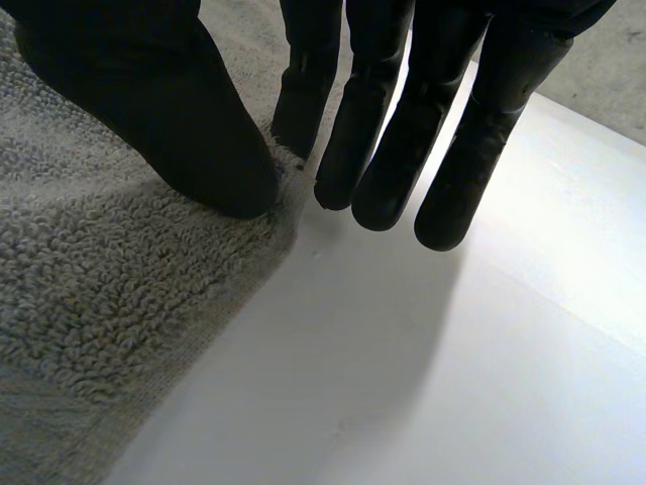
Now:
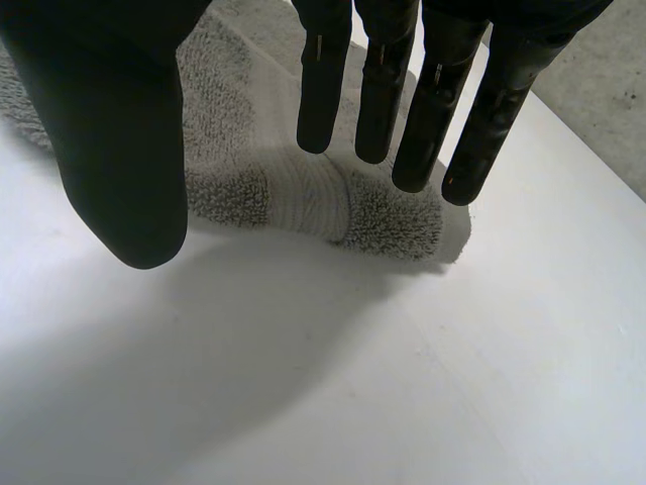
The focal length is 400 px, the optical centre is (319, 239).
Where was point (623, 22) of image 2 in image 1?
out of view
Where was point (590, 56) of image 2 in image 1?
out of view
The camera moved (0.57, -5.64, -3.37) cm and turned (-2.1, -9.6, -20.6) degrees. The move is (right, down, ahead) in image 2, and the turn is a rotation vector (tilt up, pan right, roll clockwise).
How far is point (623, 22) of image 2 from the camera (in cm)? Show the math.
Same point in image 1: out of view, so can't triangulate
Estimated depth ~ 52.2 cm
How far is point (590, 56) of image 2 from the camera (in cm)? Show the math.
Same point in image 1: out of view, so can't triangulate
Estimated depth ~ 55.3 cm
